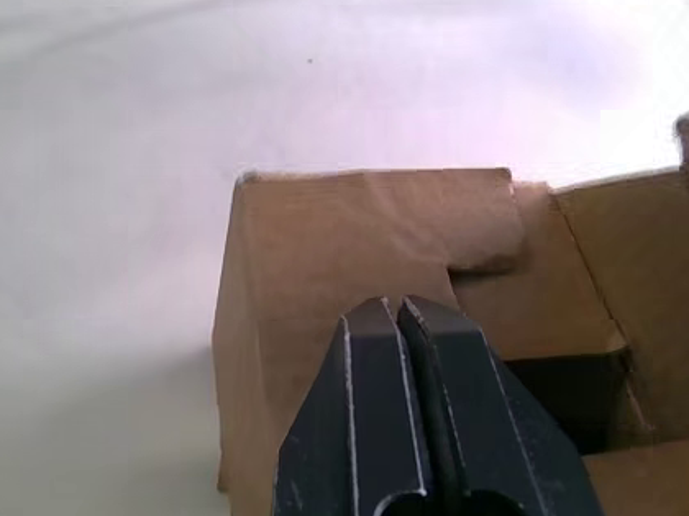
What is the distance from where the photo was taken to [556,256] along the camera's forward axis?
0.400 ft

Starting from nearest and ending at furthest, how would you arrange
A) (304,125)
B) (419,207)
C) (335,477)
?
(335,477) < (419,207) < (304,125)

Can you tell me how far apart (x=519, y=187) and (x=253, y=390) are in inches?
2.77

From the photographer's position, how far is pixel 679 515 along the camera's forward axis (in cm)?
8.9

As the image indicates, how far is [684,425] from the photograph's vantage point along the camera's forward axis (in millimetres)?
96

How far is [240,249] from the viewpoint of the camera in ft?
0.378

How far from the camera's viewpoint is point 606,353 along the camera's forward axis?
0.106 meters

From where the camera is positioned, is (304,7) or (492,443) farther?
(304,7)

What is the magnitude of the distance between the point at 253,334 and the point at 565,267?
0.059 m

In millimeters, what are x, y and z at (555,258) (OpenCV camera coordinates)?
(39, 0, 122)

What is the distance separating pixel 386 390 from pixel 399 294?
43 millimetres

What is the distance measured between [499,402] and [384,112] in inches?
7.08

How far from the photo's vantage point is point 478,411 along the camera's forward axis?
0.067m

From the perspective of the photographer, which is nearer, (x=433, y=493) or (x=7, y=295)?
(x=433, y=493)

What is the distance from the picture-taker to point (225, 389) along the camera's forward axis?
0.428ft

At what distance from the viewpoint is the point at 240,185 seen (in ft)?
0.405

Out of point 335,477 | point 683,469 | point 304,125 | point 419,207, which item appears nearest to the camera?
point 335,477

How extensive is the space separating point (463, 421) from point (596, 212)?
7.3 centimetres

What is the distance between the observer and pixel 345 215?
0.121 metres

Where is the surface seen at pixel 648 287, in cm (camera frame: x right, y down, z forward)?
(5.1, 0.5, 10.8)

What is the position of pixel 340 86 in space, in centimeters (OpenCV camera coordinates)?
(-0.2, -6.3, 23.9)

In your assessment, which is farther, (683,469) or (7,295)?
(7,295)

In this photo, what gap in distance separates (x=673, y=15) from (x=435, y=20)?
0.420 feet
